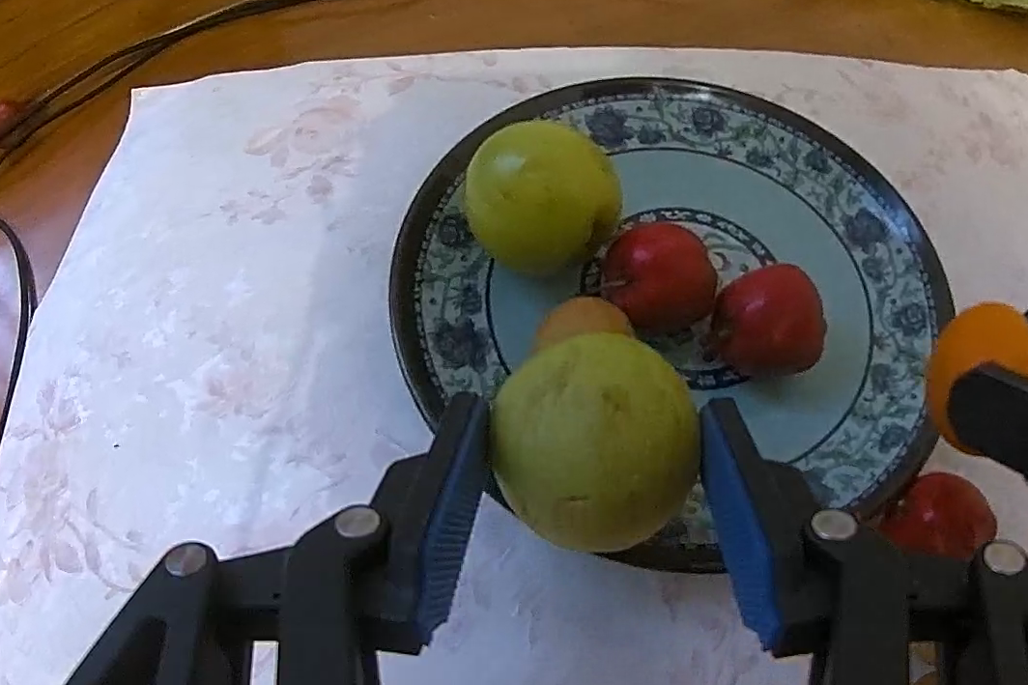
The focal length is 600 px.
Question: If you faced the camera, which of your ears, right or left, would be nearer to the plate at <718, 161>?
Answer: left

Question: After flipping this image so top swaps with bottom, is the plate at <718, 161> on the right or left?
Answer: right

